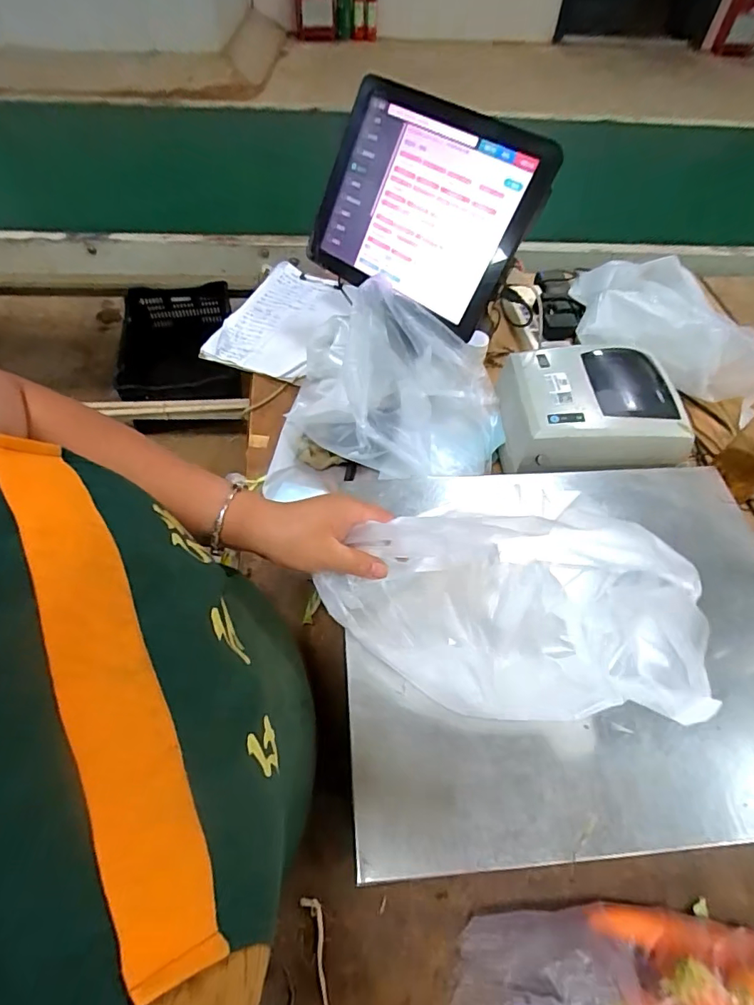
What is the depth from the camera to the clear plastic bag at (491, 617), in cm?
41.4
